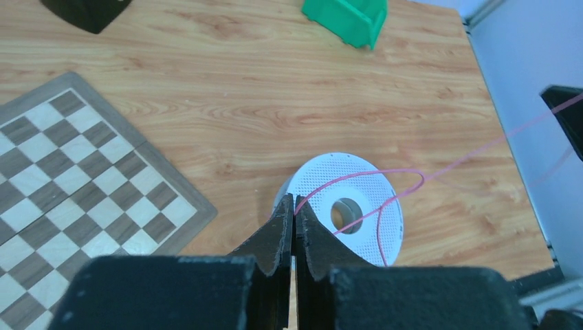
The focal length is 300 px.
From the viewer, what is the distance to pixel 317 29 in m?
0.628

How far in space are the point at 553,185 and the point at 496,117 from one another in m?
0.211

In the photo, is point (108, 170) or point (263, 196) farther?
point (263, 196)

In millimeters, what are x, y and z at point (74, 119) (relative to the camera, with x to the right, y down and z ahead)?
(-297, -65, 393)

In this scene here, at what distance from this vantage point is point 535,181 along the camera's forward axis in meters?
0.749

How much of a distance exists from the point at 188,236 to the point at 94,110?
216 millimetres

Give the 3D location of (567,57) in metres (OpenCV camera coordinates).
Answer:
(0.621, -0.254, 0.676)

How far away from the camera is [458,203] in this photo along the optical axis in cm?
61.3

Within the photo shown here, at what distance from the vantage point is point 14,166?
354mm

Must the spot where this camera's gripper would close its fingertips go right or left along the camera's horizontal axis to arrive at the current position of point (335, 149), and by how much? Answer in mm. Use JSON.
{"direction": "right", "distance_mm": 72}

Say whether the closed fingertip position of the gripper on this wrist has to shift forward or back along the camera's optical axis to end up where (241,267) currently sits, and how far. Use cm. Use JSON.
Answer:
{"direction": "back", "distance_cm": 11.5}

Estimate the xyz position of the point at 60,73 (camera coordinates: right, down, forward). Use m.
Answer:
(-0.345, -0.137, 0.427)

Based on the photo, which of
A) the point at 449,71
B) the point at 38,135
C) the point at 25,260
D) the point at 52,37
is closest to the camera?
the point at 25,260

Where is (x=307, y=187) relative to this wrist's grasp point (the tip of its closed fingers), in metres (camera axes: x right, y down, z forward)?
(0.017, 0.011, 0.284)

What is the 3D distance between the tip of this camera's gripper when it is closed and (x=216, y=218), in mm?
320

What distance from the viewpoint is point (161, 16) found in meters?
0.512

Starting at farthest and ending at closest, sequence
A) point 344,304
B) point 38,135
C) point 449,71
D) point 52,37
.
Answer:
1. point 449,71
2. point 52,37
3. point 38,135
4. point 344,304

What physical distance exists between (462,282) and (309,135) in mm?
512

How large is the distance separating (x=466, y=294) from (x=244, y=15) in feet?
2.082

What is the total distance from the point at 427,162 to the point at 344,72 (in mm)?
256

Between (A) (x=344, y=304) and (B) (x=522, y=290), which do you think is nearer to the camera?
(A) (x=344, y=304)

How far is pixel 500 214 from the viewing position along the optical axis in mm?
646

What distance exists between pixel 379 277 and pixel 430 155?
2.146 ft

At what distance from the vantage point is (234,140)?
488mm

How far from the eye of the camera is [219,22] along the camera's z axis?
0.549 meters

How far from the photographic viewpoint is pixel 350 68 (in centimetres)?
62.6
